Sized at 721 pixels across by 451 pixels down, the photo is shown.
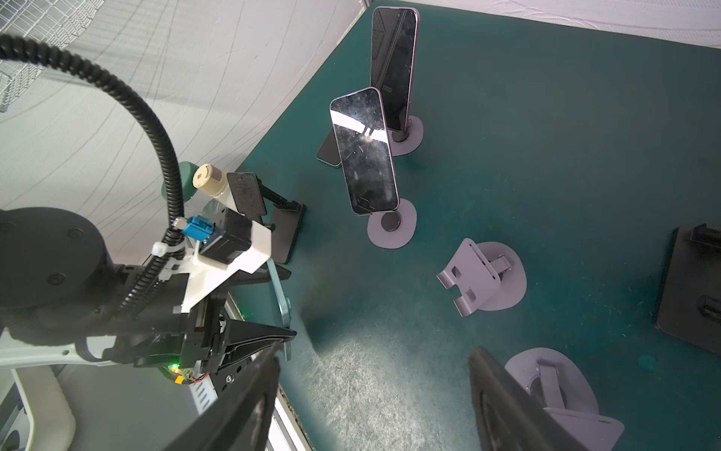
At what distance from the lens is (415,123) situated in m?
0.47

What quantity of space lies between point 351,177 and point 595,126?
34.5 centimetres

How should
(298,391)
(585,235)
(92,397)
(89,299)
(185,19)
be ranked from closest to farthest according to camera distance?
1. (89,299)
2. (585,235)
3. (298,391)
4. (185,19)
5. (92,397)

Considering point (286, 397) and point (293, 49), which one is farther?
point (293, 49)

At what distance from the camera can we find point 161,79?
488mm

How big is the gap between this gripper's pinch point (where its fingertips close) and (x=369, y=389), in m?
0.29

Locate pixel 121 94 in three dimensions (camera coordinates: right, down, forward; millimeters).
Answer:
(-138, -63, 138)

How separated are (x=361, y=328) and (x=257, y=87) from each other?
57.1cm

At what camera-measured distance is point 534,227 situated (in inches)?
13.20

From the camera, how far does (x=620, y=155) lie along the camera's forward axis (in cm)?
32.9

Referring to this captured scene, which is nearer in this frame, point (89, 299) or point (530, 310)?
point (89, 299)

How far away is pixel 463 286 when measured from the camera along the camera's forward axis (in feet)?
1.01

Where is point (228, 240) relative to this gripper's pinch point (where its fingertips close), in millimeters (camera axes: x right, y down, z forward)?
(-112, -33, 101)

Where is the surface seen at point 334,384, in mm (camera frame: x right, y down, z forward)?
(-57, 221, 357)

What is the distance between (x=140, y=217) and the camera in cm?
57.7

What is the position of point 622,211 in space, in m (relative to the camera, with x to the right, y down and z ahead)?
(0.300, -0.006, 0.306)

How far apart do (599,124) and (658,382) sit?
29.4 cm

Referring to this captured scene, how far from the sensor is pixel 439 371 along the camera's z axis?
31.6cm

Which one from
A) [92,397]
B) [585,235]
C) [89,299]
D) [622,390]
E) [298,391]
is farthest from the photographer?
[92,397]

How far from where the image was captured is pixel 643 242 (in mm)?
288

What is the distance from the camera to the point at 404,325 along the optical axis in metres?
0.35

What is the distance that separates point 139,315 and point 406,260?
30.0cm

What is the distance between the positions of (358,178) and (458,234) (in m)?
0.16

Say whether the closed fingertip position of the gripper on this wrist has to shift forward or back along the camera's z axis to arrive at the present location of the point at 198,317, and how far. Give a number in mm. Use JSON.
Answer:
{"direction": "forward", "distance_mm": 130}

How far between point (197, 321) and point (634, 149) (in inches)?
20.81

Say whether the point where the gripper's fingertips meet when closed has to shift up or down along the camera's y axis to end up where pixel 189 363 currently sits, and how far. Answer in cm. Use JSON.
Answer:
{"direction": "down", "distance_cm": 7.2}
